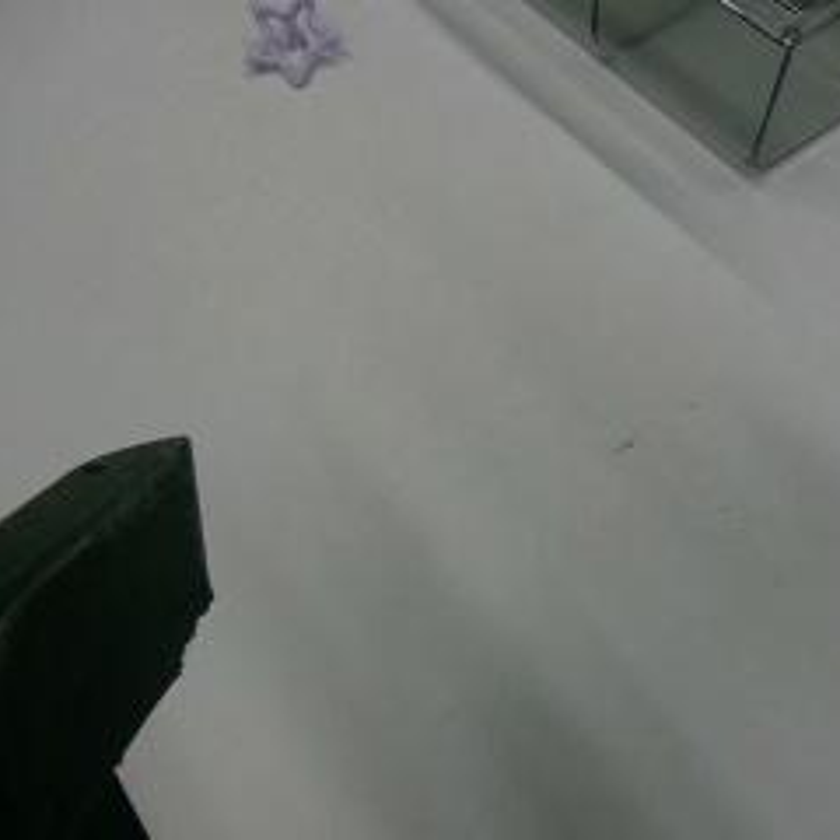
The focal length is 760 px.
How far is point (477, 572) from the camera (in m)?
0.161
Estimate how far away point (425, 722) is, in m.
0.148
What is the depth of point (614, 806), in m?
0.141
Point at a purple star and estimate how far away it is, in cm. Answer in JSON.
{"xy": [299, 43], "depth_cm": 23.5}
